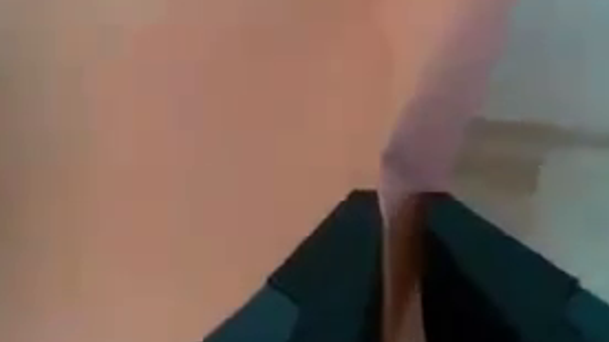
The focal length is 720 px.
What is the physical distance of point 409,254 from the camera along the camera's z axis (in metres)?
0.10

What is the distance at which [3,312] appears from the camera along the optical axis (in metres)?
0.20

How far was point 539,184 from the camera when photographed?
0.17 meters

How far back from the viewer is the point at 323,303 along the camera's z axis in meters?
0.07

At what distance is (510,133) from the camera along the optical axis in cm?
17.5

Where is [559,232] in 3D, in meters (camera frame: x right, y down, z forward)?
(0.058, 0.014, 0.162)

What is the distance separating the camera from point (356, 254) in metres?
0.08

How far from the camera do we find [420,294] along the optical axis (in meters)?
0.10

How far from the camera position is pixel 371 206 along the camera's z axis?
0.10 m

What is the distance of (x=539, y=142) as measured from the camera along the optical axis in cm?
17.1

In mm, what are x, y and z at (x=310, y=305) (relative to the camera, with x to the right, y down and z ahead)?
(1, 13, 70)

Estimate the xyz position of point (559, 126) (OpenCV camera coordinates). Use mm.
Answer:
(62, -11, 171)
